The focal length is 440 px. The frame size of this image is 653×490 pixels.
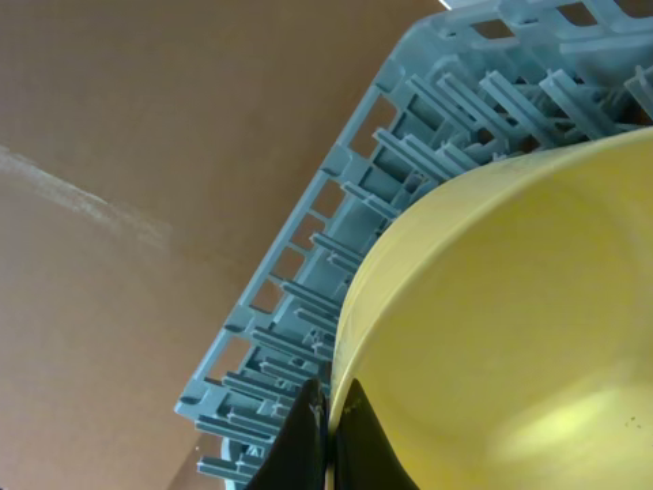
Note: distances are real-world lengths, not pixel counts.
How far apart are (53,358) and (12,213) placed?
0.18 metres

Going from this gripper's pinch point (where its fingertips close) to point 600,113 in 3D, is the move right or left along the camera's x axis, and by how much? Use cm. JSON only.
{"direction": "right", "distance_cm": 18.1}

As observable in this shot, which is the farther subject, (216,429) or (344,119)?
(344,119)

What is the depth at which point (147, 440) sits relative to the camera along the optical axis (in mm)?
619

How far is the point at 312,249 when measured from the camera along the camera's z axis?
452 mm

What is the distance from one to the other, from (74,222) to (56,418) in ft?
0.87

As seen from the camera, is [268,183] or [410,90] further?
[268,183]

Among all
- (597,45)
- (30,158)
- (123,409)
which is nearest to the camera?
(597,45)

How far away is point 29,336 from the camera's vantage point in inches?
20.72

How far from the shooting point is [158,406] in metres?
0.60

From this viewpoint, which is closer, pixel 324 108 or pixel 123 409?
pixel 324 108

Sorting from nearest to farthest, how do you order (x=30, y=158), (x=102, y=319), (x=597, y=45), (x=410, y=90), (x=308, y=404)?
(x=308, y=404) → (x=597, y=45) → (x=410, y=90) → (x=30, y=158) → (x=102, y=319)

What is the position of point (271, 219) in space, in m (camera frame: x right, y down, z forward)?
(-0.069, -0.032, 0.563)

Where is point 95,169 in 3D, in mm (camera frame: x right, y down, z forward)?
(-254, -83, 490)

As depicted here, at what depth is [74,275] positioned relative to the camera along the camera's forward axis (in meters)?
0.52

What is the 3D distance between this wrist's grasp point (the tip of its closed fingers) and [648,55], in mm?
279

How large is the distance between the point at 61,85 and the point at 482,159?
16.72 inches

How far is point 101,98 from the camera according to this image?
47.0 cm

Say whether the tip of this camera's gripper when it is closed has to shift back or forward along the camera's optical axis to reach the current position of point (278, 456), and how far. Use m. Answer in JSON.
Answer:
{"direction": "back", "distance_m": 0.033}

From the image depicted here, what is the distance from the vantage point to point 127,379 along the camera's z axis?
22.77 inches

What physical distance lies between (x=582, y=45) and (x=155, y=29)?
0.40 metres

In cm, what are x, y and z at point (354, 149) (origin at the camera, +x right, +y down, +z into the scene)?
(2.9, -9.8, 45.1)

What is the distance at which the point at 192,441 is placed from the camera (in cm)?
63.8

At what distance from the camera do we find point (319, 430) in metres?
0.07

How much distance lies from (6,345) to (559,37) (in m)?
0.63

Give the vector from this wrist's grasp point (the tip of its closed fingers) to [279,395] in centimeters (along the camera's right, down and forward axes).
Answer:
(-4.9, 12.1, 36.1)

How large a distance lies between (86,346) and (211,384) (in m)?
0.20
